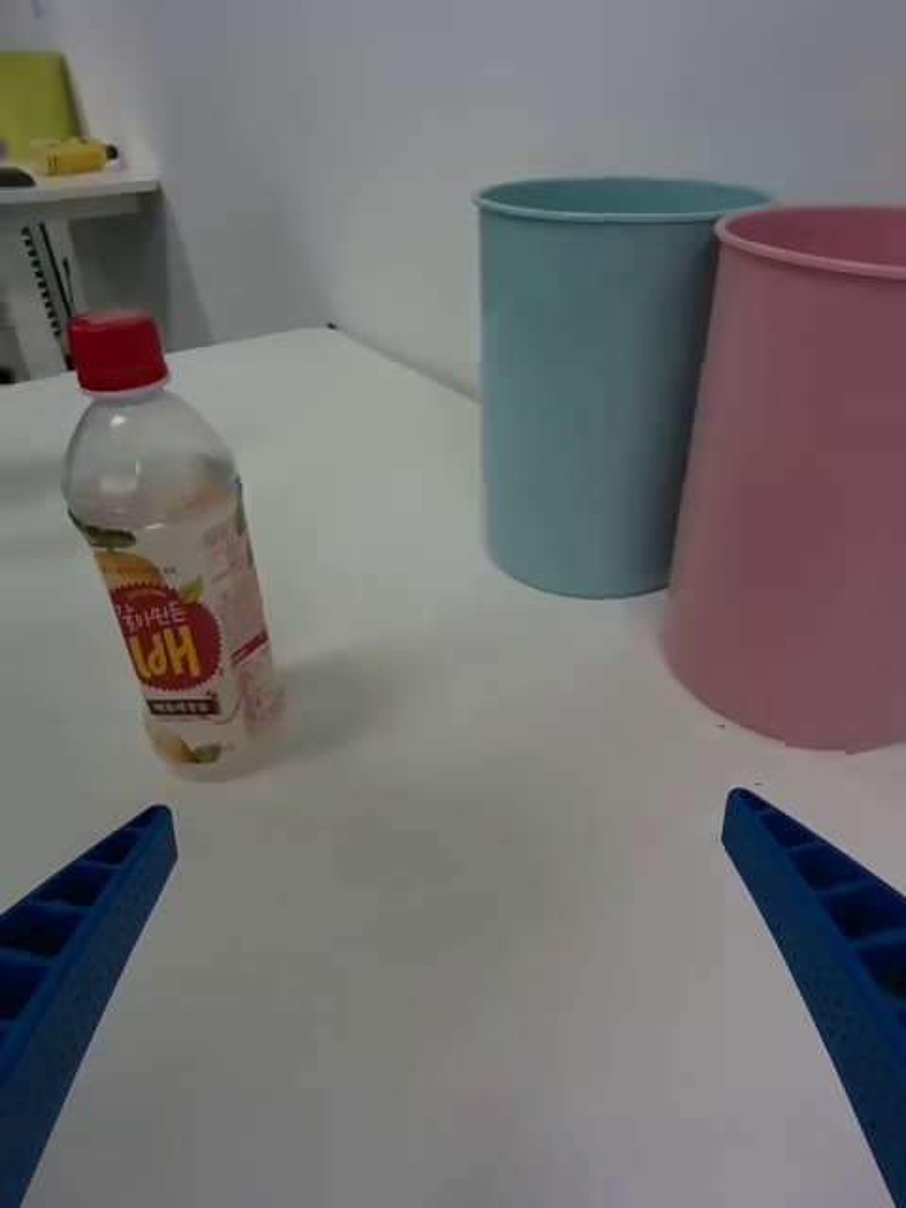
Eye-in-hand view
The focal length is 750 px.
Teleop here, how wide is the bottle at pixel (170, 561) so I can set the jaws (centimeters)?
Looks like 6.1 cm.

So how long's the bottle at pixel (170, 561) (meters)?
Around 0.195 m long.

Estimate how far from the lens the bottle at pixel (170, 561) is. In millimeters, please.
Maybe 289 mm.

